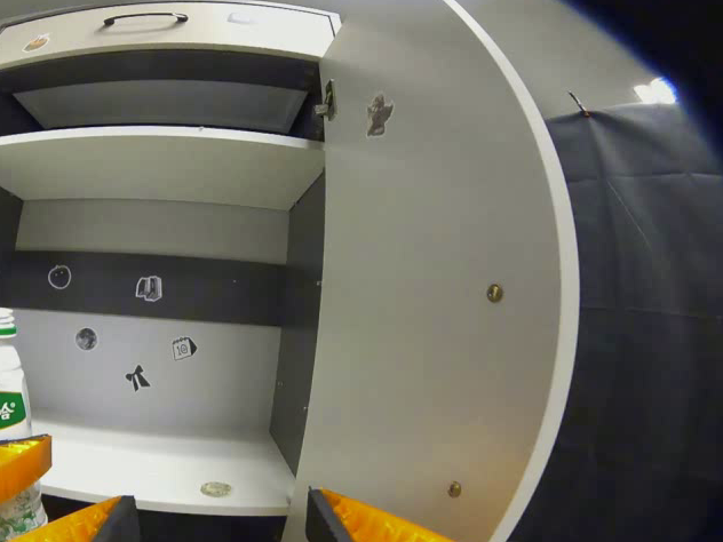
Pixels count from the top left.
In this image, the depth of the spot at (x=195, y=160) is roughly 41.6 cm.
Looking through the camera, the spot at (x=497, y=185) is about 17.0 cm away.
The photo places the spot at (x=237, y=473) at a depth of 37.2 cm.
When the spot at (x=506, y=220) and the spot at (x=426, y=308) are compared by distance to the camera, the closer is the spot at (x=506, y=220).
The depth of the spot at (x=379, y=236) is 27.4 cm.
